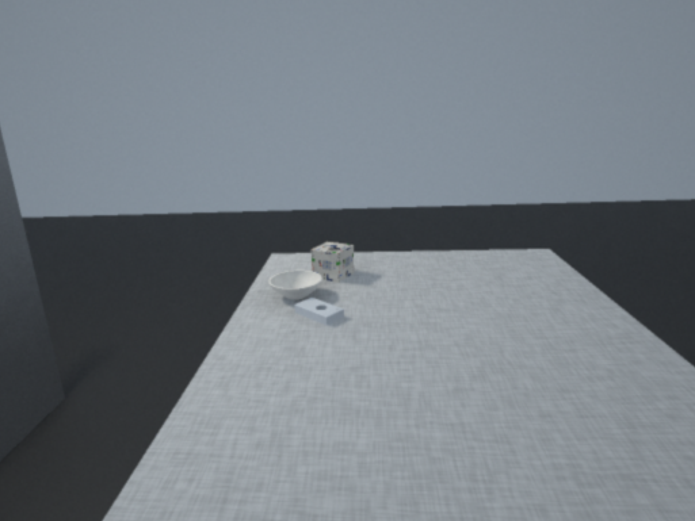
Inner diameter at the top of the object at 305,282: 10.4 cm
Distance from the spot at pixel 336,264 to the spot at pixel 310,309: 18.9 cm
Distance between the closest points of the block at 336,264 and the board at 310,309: 13.2 cm
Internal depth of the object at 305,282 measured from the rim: 3.0 cm
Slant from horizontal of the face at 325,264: 90°
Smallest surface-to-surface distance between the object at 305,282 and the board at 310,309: 1.6 cm
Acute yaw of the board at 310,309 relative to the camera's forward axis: 46°
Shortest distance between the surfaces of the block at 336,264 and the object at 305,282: 5.1 cm
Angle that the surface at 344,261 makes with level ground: 90°
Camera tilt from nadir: 72°
